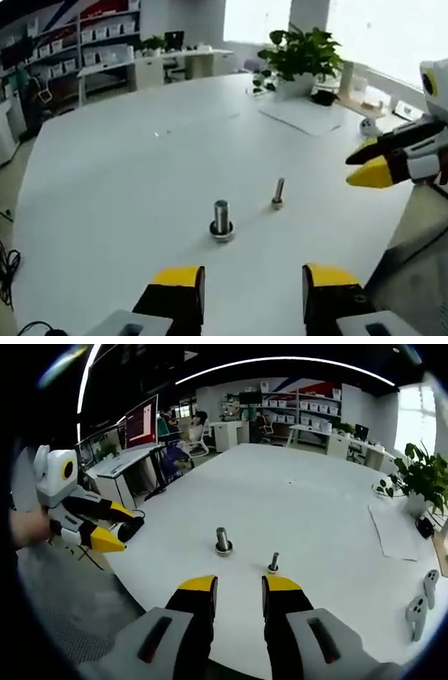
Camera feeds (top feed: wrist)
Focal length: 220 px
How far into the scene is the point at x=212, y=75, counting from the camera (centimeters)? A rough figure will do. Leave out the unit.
326
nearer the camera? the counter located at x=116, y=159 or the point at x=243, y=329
point at x=243, y=329
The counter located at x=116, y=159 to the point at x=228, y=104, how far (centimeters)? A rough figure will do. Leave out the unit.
48
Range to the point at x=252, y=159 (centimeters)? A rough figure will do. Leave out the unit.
49
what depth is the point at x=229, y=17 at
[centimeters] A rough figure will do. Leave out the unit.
371
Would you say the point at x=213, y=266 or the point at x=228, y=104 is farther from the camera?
point at x=228, y=104
